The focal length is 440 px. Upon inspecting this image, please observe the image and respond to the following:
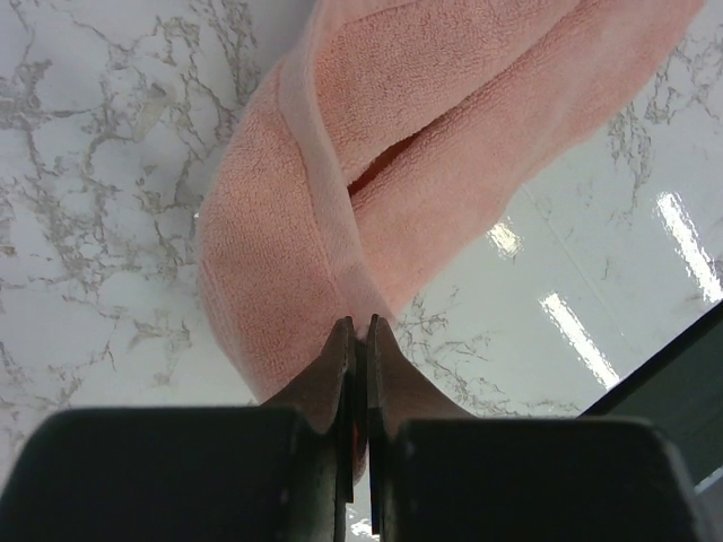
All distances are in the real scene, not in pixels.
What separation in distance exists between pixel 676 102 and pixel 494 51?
14.2cm

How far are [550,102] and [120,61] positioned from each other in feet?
0.58

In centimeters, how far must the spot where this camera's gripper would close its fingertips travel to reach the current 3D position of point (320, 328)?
3.2

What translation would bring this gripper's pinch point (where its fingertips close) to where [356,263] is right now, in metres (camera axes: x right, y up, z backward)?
(-0.003, 0.022, -0.027)

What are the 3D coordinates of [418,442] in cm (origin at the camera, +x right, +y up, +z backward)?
(0.4, -1.3, -3.4)

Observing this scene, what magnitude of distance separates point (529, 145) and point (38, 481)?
0.20m

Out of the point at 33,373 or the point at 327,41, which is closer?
the point at 327,41

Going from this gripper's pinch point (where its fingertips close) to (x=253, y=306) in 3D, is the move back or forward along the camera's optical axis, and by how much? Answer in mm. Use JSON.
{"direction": "forward", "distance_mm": 23}

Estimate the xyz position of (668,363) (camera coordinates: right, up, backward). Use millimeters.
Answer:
(199, -60, -291)

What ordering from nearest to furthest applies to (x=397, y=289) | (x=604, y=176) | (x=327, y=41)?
(x=327, y=41) < (x=397, y=289) < (x=604, y=176)

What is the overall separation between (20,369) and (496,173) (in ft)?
0.80

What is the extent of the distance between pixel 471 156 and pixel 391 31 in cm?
5.7

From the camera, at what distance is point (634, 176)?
243mm

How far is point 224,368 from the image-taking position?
234 mm

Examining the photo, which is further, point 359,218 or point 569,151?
point 569,151

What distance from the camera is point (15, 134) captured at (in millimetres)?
183

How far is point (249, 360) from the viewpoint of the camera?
0.574 ft

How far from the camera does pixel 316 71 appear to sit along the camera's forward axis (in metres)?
0.16

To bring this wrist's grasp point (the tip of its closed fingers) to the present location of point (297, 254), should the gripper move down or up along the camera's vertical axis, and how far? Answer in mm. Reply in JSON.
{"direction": "up", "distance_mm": 25}

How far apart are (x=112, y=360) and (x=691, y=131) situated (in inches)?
13.02

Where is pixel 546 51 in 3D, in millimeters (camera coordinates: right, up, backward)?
(67, 83, -165)

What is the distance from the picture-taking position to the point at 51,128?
184 millimetres

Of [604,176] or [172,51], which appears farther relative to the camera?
[604,176]

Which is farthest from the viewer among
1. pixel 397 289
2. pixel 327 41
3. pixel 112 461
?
pixel 397 289

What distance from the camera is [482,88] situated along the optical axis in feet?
0.55

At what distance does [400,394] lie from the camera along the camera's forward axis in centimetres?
8.5

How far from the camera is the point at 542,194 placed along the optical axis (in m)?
0.24
